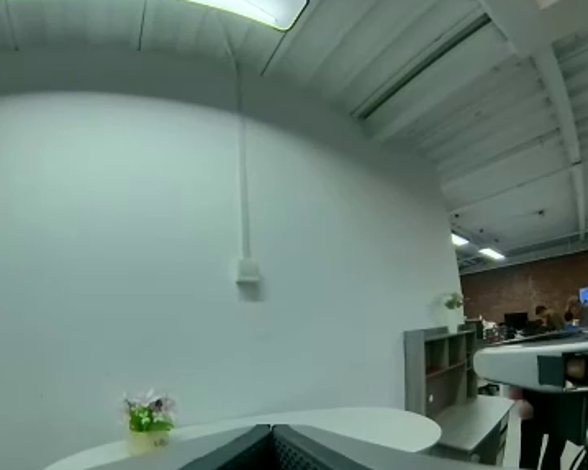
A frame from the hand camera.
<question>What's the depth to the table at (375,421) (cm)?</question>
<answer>66.7 centimeters</answer>
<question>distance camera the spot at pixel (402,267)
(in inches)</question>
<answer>60.5 inches</answer>
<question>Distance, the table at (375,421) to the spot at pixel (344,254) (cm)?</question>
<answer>81.0 centimeters</answer>
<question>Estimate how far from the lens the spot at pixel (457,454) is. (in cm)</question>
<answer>78.7 centimeters</answer>
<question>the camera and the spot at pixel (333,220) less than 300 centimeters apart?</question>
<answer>yes</answer>
